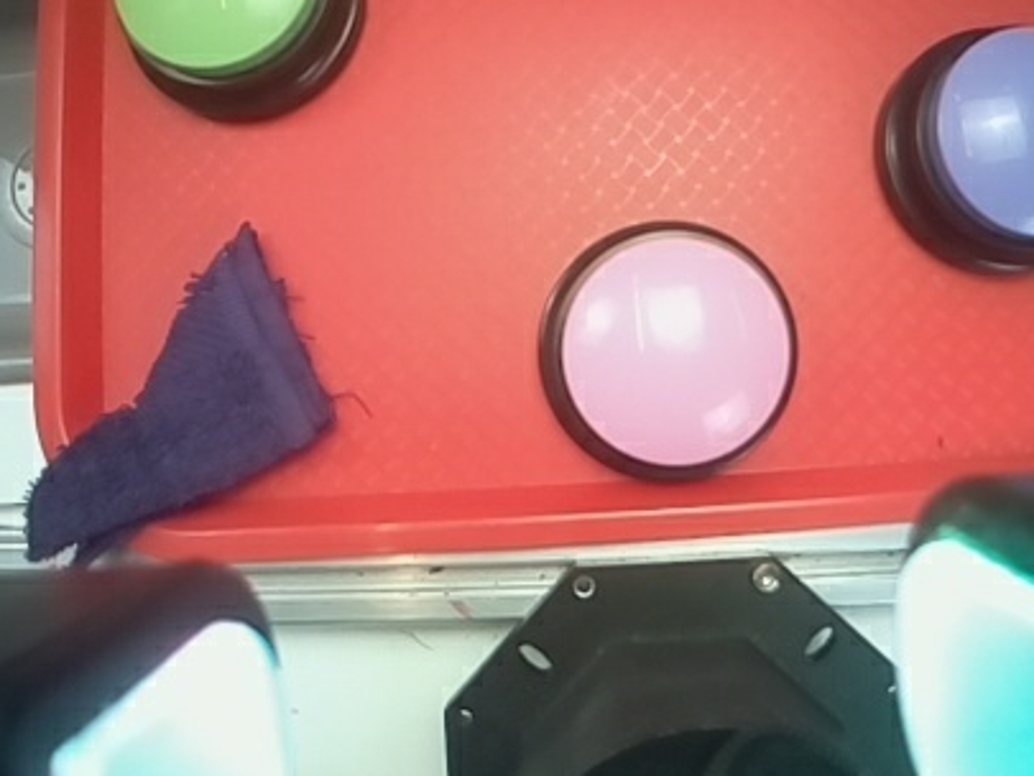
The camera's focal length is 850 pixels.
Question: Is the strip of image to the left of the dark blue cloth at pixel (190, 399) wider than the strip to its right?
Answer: no

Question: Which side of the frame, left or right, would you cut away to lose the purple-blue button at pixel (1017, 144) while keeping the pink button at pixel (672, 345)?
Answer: right

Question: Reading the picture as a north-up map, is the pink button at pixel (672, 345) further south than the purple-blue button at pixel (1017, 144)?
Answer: yes

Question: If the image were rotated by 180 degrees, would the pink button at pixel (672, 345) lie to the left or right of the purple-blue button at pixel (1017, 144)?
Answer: right

